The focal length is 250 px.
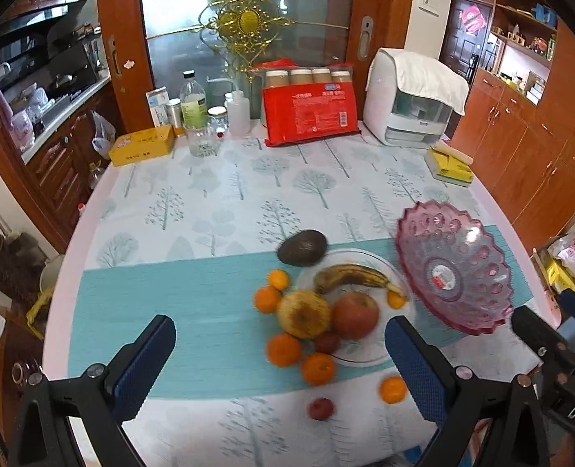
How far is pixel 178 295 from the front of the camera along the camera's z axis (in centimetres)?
36.3

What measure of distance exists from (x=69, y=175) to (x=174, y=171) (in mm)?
1212

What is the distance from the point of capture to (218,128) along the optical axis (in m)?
0.669

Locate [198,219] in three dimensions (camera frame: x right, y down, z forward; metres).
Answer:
(-0.172, -0.029, 0.465)

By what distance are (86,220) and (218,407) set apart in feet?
1.640

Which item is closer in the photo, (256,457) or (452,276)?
(256,457)

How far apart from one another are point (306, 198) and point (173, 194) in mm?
289

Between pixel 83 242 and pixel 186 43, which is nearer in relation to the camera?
pixel 83 242

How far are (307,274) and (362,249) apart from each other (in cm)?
11.8

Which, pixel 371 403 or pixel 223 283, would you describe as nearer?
pixel 371 403

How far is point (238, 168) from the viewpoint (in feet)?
1.868

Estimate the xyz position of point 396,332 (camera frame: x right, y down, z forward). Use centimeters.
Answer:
(4.9, 4.3, 9.9)

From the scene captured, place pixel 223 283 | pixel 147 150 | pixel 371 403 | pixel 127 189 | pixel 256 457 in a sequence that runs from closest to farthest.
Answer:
pixel 256 457, pixel 371 403, pixel 223 283, pixel 127 189, pixel 147 150

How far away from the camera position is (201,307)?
1.161 ft

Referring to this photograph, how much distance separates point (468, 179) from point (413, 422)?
643 millimetres

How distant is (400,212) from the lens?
512 millimetres

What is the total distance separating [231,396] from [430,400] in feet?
0.958

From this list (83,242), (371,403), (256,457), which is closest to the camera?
(256,457)

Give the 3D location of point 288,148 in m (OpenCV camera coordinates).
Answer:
(0.004, -0.223, 0.635)

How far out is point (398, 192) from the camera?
554 millimetres

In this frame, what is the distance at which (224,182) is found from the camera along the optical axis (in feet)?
1.756

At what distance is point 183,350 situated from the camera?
0.309 meters

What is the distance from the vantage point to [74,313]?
1.029 ft
